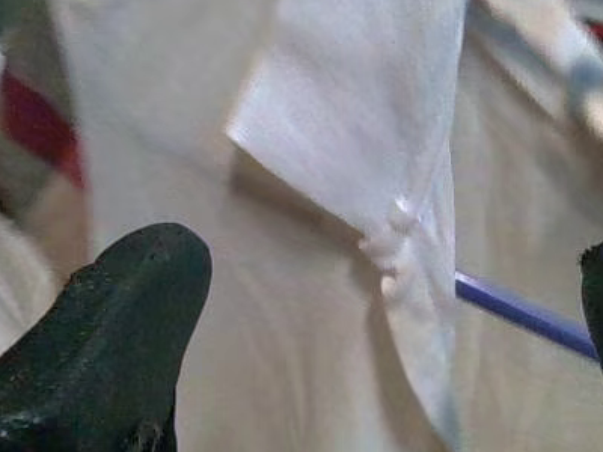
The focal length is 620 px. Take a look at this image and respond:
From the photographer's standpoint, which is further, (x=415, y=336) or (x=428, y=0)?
(x=415, y=336)

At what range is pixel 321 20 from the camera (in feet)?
0.486

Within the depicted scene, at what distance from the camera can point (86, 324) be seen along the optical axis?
7.0 centimetres

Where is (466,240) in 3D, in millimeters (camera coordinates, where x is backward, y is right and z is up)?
(-185, 51, -5)

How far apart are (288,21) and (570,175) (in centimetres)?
8.6

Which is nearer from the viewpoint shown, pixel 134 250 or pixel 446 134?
pixel 134 250

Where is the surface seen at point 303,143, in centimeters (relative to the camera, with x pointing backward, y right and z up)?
(-16.0, 0.1, 2.1)

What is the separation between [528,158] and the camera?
0.165 m

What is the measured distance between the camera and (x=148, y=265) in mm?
83

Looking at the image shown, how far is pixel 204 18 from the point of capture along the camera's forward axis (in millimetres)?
177

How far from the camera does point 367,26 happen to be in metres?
0.145

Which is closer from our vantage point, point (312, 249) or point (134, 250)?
point (134, 250)

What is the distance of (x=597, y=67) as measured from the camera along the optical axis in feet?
0.442

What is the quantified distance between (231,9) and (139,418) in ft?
0.414

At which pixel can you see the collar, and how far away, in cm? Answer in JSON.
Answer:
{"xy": [350, 77], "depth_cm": 15.1}

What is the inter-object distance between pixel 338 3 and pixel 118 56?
0.286ft

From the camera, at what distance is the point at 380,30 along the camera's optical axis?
14.4cm
